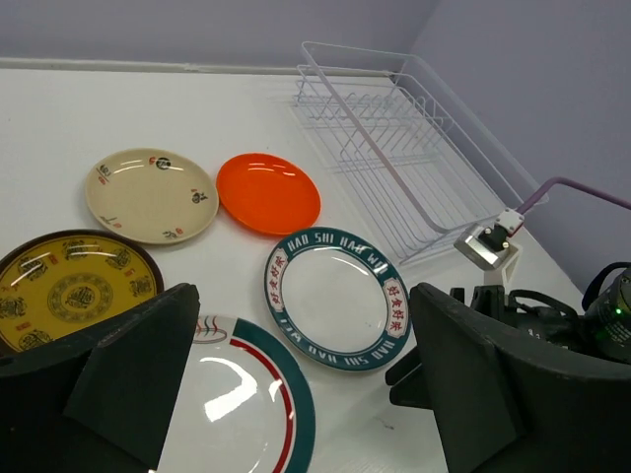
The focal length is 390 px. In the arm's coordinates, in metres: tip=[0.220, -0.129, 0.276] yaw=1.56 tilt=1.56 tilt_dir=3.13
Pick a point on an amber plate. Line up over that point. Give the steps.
Amber plate: at (69, 280)
Spot straight below the gripper: (200, 434)
Error right in the picture ~ -0.154 m
Error up in the picture ~ 0.128 m
Picture right, in the arm's axes = (cos(yaw), sin(yaw)) = (cos(1.56), sin(1.56)) = (0.011, 1.000)
Picture up, in the arm's axes = (-sin(yaw), cos(yaw)) = (-1.000, 0.011)
Move = error right * picture right + error up * picture up = -0.154 * (0.011, 1.000) + 0.128 * (-1.000, 0.011) = (-0.130, -0.153) m
Goal = tip + move = (0.220, -0.129) + (-0.130, -0.153) = (0.090, -0.282) m
Length of the move = sqrt((-0.130)**2 + (-0.153)**2) = 0.201 m
Lined up before moving (within 0.02 m)? 0.201 >= 0.02, so no
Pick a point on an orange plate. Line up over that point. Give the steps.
Orange plate: at (266, 192)
Spot straight below the gripper: (200, 434)
Error right in the picture ~ 0.033 m
Error up in the picture ~ 0.324 m
Picture right, in the arm's axes = (cos(yaw), sin(yaw)) = (cos(1.56), sin(1.56)) = (0.011, 1.000)
Picture up, in the arm's axes = (-sin(yaw), cos(yaw)) = (-1.000, 0.011)
Move = error right * picture right + error up * picture up = 0.033 * (0.011, 1.000) + 0.324 * (-1.000, 0.011) = (-0.324, 0.037) m
Goal = tip + move = (0.220, -0.129) + (-0.324, 0.037) = (-0.104, -0.092) m
Length of the move = sqrt((-0.324)**2 + 0.037**2) = 0.326 m
Lined up before moving (within 0.02 m)? 0.326 >= 0.02, so no
